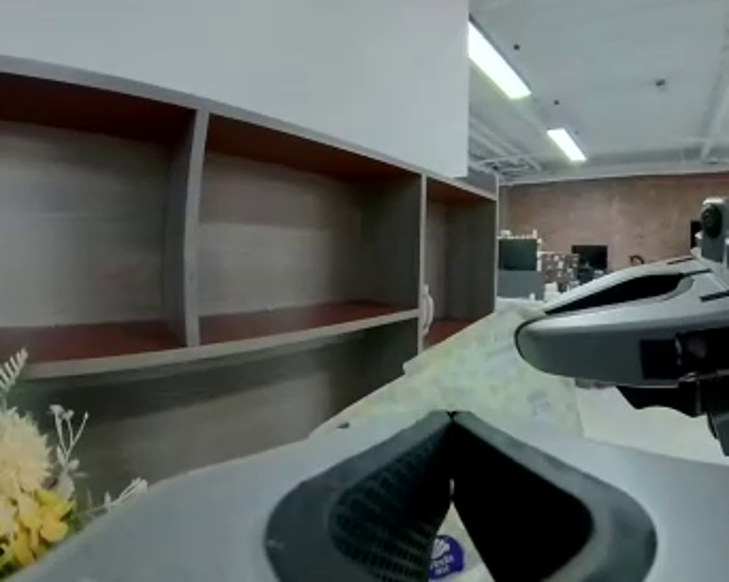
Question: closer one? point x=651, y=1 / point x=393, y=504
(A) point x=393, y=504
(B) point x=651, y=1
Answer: (A) point x=393, y=504

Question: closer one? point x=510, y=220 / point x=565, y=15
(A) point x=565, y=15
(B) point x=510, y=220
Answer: (A) point x=565, y=15

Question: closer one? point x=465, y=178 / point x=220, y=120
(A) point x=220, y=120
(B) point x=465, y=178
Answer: (A) point x=220, y=120

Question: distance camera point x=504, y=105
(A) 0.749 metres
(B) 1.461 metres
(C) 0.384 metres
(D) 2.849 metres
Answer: (D) 2.849 metres

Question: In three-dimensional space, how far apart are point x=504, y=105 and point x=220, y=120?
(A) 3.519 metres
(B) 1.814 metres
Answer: (A) 3.519 metres

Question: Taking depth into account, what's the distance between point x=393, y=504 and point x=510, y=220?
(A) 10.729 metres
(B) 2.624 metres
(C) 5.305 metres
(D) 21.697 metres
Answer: (C) 5.305 metres

